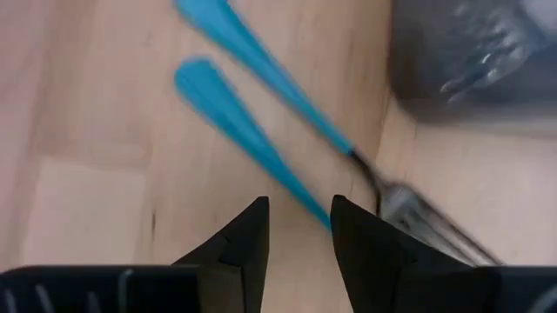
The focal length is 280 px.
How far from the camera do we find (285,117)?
12.0 centimetres

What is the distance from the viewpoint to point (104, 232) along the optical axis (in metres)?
0.112

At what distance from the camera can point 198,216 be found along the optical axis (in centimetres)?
11.6

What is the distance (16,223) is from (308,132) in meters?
0.120

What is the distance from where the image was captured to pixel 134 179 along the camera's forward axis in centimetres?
11.3

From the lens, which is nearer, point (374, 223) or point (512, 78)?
point (374, 223)

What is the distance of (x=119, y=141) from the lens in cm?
11.3

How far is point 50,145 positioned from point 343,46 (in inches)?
4.98

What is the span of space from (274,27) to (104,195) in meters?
0.098

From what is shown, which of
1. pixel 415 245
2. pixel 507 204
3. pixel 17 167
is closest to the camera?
pixel 415 245

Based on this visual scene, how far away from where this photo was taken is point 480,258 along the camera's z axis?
12.6cm

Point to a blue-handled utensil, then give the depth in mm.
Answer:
(228,113), 115 mm

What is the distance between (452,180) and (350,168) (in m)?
0.048

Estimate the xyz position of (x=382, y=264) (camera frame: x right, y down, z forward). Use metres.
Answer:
(0.025, 0.026, 0.068)

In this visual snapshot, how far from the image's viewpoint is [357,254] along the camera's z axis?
3.19 inches

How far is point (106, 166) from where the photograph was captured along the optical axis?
0.369ft

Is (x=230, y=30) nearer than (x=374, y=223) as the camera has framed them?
No

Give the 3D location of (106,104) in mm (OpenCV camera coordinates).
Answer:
(-68, -21, 113)
